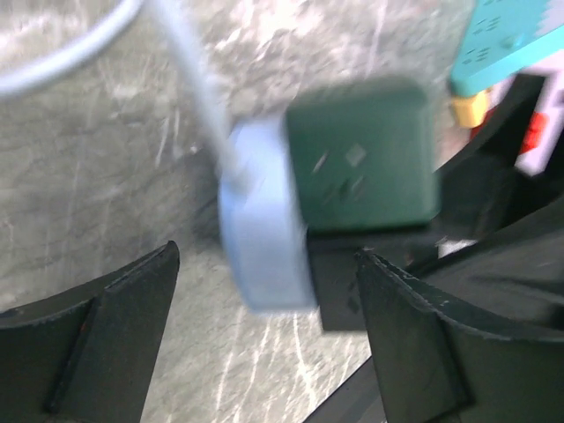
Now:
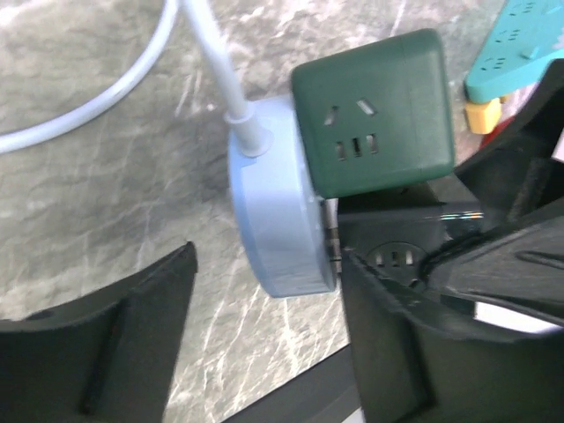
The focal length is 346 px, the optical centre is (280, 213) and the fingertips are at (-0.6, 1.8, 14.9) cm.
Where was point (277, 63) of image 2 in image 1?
[260, 88]
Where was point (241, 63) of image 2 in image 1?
[221, 95]
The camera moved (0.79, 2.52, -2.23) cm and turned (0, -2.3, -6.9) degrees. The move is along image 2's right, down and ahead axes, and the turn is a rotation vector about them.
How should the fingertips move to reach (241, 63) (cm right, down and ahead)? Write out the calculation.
Same point in image 1: (221, 95)
Lens distortion: small
Without the rotation = (221, 95) rotated by (0, 2.3, 6.9) degrees = (250, 90)
Shift in y = 90 - 63 = 27 px
Pixels from centre = 90 - 213 = -123 px
Depth = (focal length * move down - pixels from centre * move ahead) / shift = (346 * 2.52 - (-123) * (-2.23)) / 27 = (871.92 - 274.29) / 27 = 597.63 / 27 = 22.1 cm
Right of the camera ~ -2.6 cm
Down from the camera ~ -9.7 cm
Offset = (right, down, depth) - fingertips = (-2.6, -9.7, 22.1) - (-0.6, 1.8, 14.9) = (-2.0, -11.5, 7.2) cm
Would closing now pinch that exact spot? no
